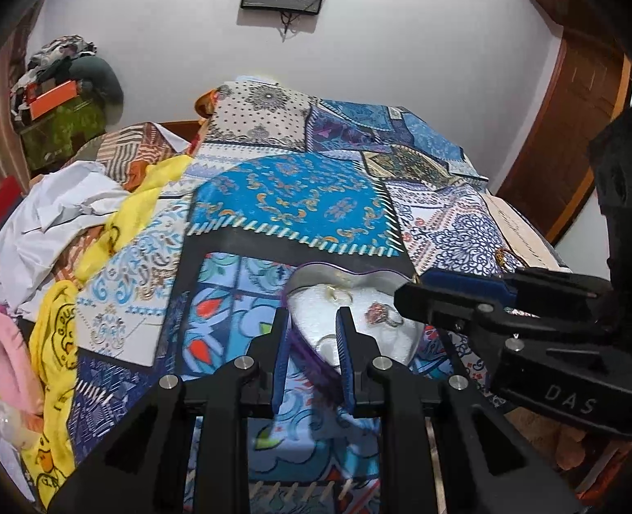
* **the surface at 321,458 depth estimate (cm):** 11.1
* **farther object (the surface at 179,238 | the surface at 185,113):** surface at 185,113
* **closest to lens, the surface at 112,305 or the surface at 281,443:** surface at 281,443
